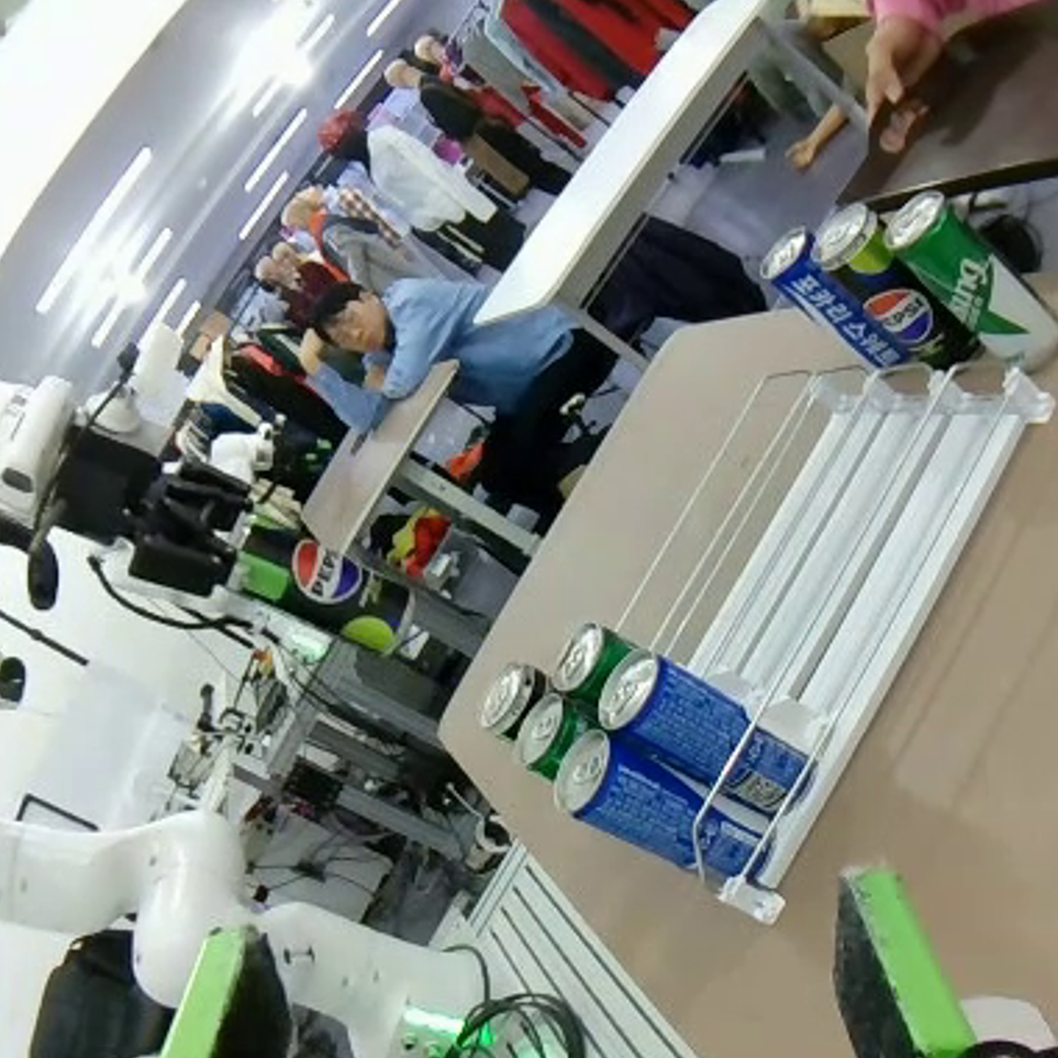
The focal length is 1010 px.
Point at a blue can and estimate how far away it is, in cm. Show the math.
Location: (669, 711)
Opposite edges: (610, 677), (792, 786)
Apparent span = √((792 − 610)² + (786 − 677)²) = 212 px
True span ≈ 12.9 cm
Depth = focal length × true span / apparent span = 1010 × 12.9 / 212 = 61.5 cm
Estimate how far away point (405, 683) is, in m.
3.207
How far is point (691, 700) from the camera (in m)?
0.571
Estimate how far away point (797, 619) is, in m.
0.716
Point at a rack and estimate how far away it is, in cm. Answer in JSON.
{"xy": [806, 599], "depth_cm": 72.0}
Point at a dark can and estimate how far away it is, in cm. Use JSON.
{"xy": [847, 243], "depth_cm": 64.9}
